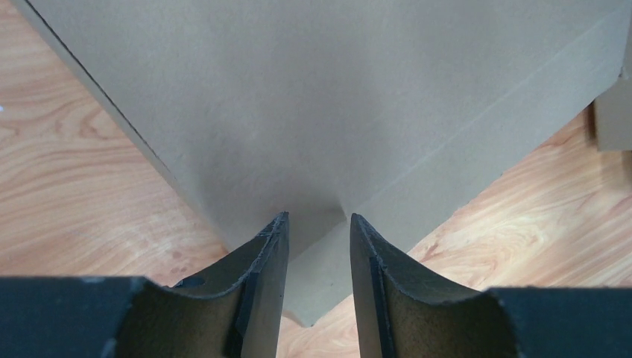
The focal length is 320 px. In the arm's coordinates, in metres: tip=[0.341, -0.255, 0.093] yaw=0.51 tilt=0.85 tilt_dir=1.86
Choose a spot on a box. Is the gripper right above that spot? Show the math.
Box: at (321, 112)
Where the gripper would land: (312, 215)
Gap right in the image: about 0.003 m
Gap up in the image: about 0.051 m
Image right, in the arm's axes = (cos(yaw), sin(yaw)) = (cos(0.51), sin(0.51)) = (0.873, 0.488)
Image up, in the arm's axes = (-sin(yaw), cos(yaw)) = (-0.488, 0.873)
Move = gap right * image right + gap up * image up = 0.003 * (0.873, 0.488) + 0.051 * (-0.488, 0.873) = (-0.022, 0.046) m
Target = tip + move = (0.341, -0.255) + (-0.022, 0.046) = (0.319, -0.209) m
Length of the move = sqrt((-0.022)^2 + 0.046^2) = 0.051 m
Lined up (within 0.02 m)? 0.051 >= 0.02, so no
